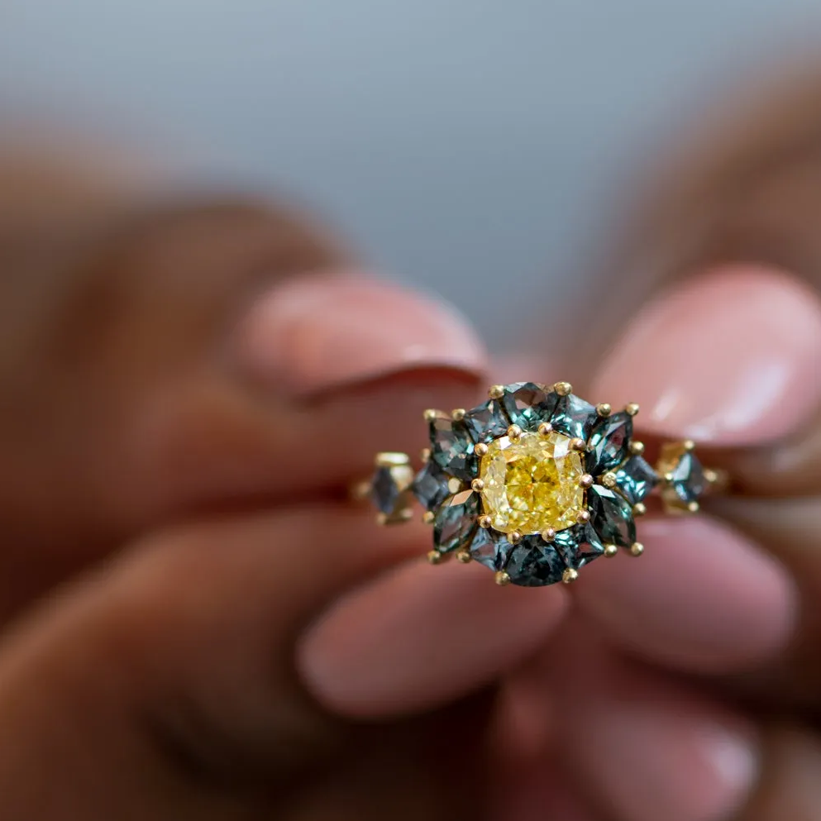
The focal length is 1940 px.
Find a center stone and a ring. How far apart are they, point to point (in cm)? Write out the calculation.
Center stone: at (532, 483), depth ~ 10.7 cm
Ring: at (534, 483), depth ~ 10.7 cm
Offset in the image plane ~ 0.0 cm
Depth offset = 10.7 - 10.7 = 0.0 cm
Straight-line distance = sqrt(offset in the image plane**2 + depth offset**2) = sqrt(0.0**2 + 0.0**2) = 0.0 cm
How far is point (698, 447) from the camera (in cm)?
11.0
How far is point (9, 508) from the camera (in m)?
0.14
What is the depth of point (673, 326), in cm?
11.5
